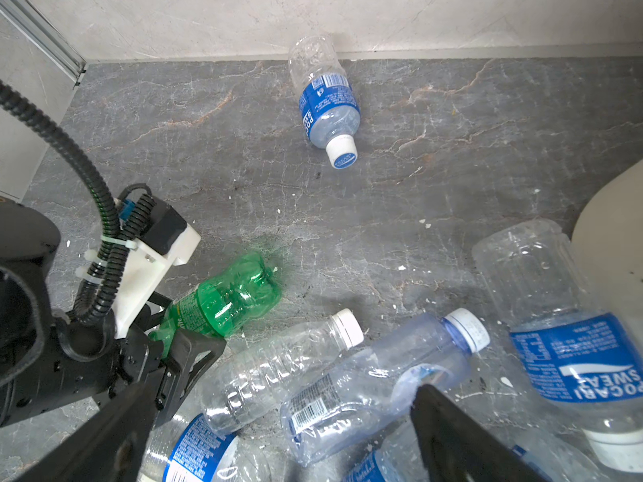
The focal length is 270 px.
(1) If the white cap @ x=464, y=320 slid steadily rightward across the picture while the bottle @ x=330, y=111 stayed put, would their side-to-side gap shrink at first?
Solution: no
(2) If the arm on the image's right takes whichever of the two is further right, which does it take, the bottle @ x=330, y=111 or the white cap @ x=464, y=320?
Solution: the white cap
